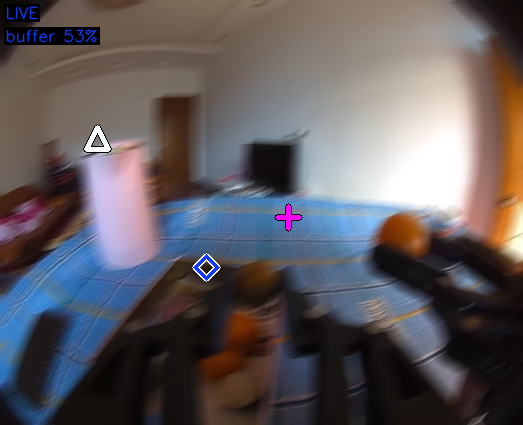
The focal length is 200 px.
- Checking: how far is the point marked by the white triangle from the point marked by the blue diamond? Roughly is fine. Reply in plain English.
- It's about 426 cm.
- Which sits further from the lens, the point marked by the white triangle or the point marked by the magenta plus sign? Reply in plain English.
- The point marked by the white triangle is farther.
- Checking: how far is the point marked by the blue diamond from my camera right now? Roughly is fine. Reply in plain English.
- The point marked by the blue diamond sits about 26 cm away.
